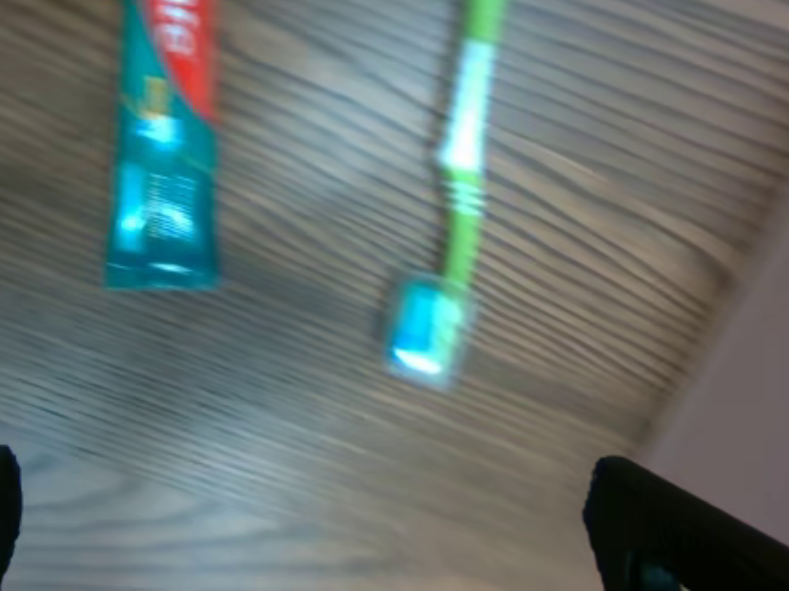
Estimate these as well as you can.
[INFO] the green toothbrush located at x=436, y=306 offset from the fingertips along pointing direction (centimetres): 10.2
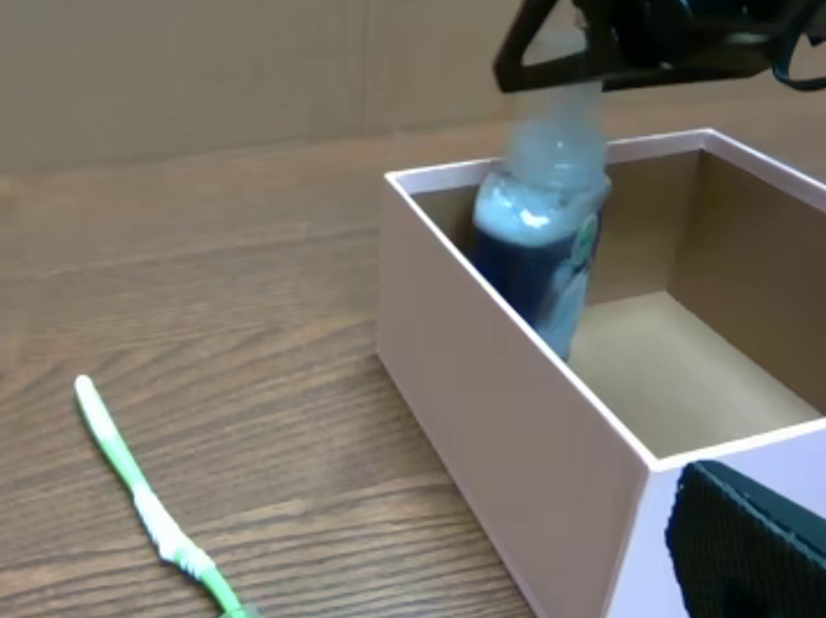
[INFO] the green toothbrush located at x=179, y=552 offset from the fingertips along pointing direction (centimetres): 12.4
